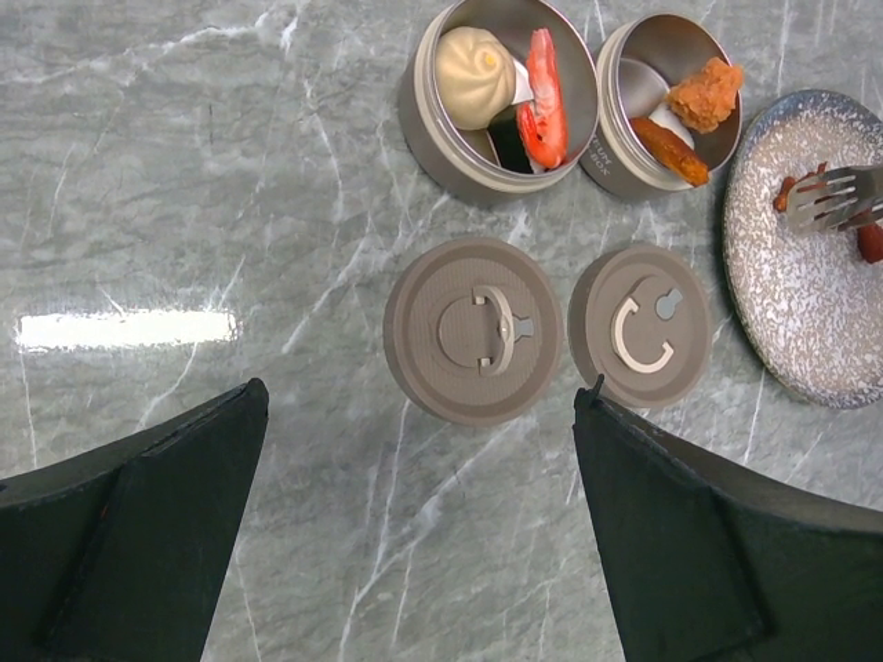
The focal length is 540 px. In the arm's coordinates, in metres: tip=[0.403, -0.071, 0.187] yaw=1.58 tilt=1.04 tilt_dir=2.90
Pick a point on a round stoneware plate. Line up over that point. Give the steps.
Round stoneware plate: pixel (807, 295)
Going straight down, the gripper lands at: (315, 393)
Error right in the picture ≈ 0.408 m
Error up in the picture ≈ 0.084 m
Picture right, in the arm's axes = (cos(yaw), sin(yaw)) = (cos(1.58), sin(1.58)) = (-0.009, 1.000)
Picture up, in the arm's axes = (-sin(yaw), cos(yaw)) = (-1.000, -0.009)
Move = error right × picture right + error up × picture up = 0.408 × (-0.009, 1.000) + 0.084 × (-1.000, -0.009) = (-0.088, 0.407) m
Target = tip + move = (0.403, -0.071) + (-0.088, 0.407) = (0.315, 0.336) m
Distance to move = √((-0.088)² + 0.407²) = 0.416 m
Lined up already (within 0.02 m)? 0.416 ≥ 0.02, so no
